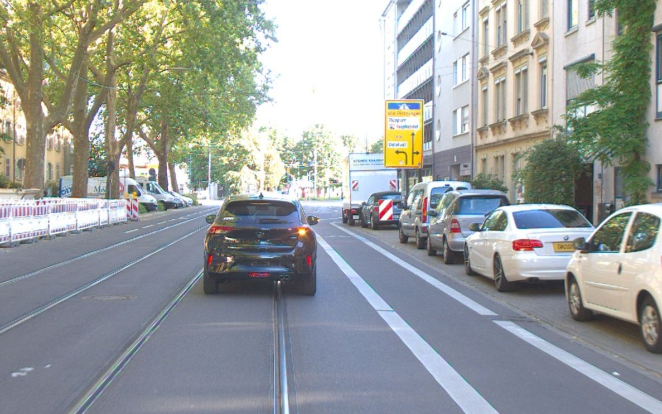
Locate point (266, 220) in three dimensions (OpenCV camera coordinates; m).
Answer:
(-0.92, 0.19, 12.91)

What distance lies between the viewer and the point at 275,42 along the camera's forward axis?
161 feet

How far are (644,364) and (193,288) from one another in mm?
7307

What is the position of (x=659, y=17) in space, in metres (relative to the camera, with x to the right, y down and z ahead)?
(9.11, -5.03, 25.23)

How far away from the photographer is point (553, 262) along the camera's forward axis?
46.7ft

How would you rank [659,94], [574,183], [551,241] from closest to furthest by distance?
[551,241] → [659,94] → [574,183]

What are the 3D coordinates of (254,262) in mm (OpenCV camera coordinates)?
(-1082, 739, 12618)

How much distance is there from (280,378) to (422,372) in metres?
1.24

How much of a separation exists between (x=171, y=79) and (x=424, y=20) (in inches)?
860

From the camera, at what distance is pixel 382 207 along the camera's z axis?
34500 millimetres

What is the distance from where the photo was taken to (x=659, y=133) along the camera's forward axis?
25.2 metres

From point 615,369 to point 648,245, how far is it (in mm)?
1857

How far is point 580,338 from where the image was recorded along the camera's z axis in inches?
409

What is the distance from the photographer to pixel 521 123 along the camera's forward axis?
39293 millimetres

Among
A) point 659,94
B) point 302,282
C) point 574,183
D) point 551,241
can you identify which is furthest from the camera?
point 574,183

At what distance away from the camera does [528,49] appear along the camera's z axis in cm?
3808

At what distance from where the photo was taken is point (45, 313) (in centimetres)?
1081

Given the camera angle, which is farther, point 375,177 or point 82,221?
point 375,177

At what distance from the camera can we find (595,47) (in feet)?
99.2

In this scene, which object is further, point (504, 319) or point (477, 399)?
point (504, 319)

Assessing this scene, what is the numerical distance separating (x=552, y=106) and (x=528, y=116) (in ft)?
11.6

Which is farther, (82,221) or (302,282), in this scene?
(82,221)

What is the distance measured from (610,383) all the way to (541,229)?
6.73 m
